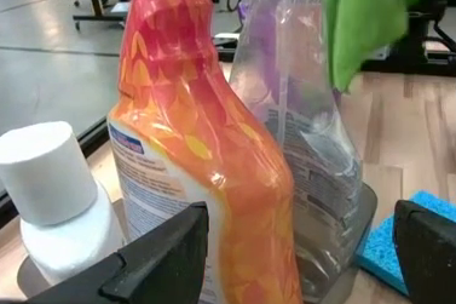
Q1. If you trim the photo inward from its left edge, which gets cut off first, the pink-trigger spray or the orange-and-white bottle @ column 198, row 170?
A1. The orange-and-white bottle.

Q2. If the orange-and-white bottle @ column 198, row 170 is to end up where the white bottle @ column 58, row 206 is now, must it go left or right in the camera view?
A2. Left.

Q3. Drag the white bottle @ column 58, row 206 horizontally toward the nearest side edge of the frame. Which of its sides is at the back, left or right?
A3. Right.

